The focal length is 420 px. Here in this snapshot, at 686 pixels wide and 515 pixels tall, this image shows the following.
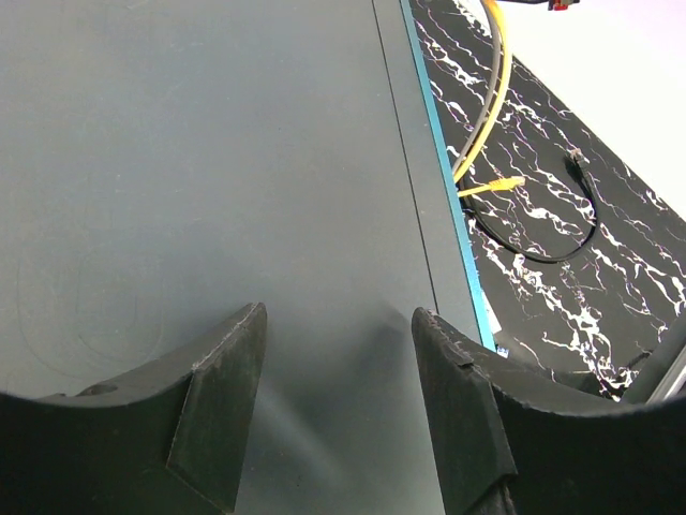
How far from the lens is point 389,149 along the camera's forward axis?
0.189m

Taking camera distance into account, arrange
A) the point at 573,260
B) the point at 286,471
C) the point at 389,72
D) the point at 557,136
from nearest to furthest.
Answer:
the point at 286,471
the point at 389,72
the point at 573,260
the point at 557,136

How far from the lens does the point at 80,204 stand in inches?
6.34

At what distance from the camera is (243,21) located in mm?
204

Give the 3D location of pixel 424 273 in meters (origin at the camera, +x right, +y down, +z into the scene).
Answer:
(0.033, 0.005, 0.170)

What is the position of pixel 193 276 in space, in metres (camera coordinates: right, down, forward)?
(-0.057, 0.006, 0.157)

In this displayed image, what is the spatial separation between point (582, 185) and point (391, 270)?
1.805 ft

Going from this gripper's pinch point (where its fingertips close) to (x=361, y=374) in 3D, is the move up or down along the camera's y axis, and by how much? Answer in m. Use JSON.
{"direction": "down", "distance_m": 0.022}

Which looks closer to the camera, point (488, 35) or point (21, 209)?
point (21, 209)

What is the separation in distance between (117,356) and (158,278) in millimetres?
30

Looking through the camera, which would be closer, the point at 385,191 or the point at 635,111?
the point at 385,191

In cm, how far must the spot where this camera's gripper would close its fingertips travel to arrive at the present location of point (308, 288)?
1.9

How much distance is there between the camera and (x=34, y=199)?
159 mm

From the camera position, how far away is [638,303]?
0.561 metres

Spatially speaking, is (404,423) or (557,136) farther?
(557,136)

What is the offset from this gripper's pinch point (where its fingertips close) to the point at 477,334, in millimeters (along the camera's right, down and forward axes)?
(54, 9, 14)

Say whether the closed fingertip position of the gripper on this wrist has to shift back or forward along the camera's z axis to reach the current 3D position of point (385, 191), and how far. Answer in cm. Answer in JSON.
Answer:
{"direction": "forward", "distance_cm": 3.2}

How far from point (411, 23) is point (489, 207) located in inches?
14.97

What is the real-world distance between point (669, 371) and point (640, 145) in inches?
13.35

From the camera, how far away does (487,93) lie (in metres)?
0.612

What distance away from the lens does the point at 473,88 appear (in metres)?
0.612

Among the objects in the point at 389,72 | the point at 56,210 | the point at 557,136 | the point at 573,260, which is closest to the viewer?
the point at 56,210

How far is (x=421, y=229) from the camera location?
177 mm

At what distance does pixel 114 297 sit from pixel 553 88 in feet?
2.277

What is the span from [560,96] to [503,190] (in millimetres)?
204

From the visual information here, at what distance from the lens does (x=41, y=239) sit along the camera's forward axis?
154 millimetres

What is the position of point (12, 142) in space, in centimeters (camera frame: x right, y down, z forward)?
(-13.3, -4.8, 16.6)
